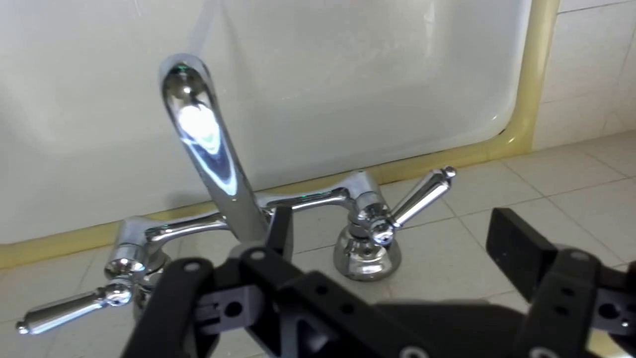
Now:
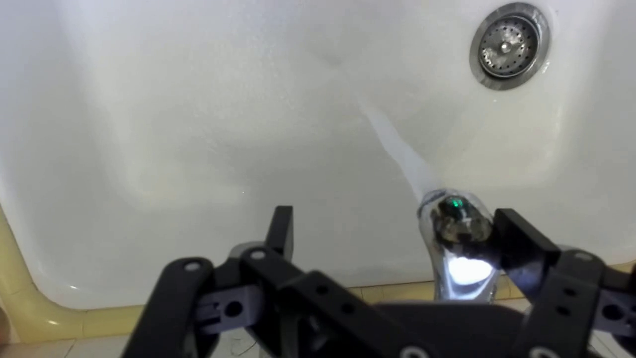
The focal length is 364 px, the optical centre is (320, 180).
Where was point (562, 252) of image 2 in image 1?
on the gripper
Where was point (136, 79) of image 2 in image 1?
[15, 33]
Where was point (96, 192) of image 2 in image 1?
[5, 145]
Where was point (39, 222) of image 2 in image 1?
out of view
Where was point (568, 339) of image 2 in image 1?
on the gripper
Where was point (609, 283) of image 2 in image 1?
on the gripper
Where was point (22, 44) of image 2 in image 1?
out of view
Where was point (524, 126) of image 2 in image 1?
[401, 28]
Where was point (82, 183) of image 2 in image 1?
out of view
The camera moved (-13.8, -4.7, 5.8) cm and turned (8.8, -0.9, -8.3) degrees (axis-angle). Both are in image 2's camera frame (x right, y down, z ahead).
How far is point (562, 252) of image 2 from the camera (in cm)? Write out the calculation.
In image 1: it moves with the camera, so can't triangulate
Estimated depth ≈ 11.9 cm
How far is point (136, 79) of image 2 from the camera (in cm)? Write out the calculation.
In image 1: (15, 33)
Lens distortion: small
Without the rotation = (15, 33) rotated by (-8.8, 0.9, 8.3) degrees = (60, 57)
Disparity in x = 60 − 136 = -76 px
Pixels from centre = 60 − 320 = -260 px
Depth = (focal length × move right − pixels from centre × move ahead) ÷ disparity = (364 × (-13.8) − (-260) × 5.8) ÷ (-76) = (-5023.2 − (-1508)) ÷ (-76) = -3515.2 ÷ (-76) = 46.3 cm
